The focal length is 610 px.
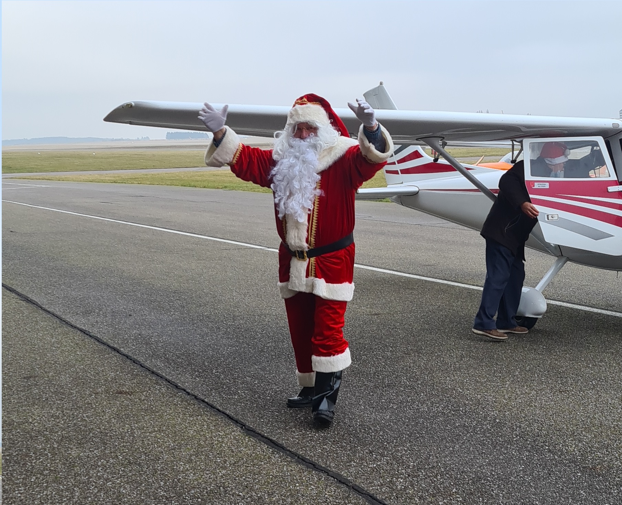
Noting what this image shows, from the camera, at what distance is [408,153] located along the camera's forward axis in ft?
28.7

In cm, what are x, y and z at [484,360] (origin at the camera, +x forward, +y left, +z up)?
(454, -128, -79)

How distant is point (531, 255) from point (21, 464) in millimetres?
7782

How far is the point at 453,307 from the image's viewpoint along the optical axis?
20.0 ft

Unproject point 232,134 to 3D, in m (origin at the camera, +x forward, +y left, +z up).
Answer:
(3.53, 0.45, 0.68)

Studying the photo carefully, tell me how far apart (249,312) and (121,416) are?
2425mm

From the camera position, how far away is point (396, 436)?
3262 mm

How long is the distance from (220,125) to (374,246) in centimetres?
668

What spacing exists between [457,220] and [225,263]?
3093mm

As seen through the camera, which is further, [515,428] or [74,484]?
[515,428]

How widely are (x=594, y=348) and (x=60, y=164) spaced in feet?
177

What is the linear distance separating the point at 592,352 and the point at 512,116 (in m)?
2.01

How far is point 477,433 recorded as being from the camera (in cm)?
330

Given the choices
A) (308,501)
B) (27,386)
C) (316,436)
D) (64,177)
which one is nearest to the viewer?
(308,501)

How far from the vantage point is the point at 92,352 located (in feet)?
15.2

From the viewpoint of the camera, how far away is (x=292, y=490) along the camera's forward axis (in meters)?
2.71

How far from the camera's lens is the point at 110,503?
2605 mm

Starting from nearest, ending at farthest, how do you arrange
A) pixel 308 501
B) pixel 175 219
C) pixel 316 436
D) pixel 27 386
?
pixel 308 501
pixel 316 436
pixel 27 386
pixel 175 219

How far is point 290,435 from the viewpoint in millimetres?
3289

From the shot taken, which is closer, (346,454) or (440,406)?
(346,454)

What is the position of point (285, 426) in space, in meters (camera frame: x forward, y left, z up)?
(3.40, 0.14, -0.97)

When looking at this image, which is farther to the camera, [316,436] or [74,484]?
[316,436]

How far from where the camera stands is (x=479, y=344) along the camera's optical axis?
4.94 m
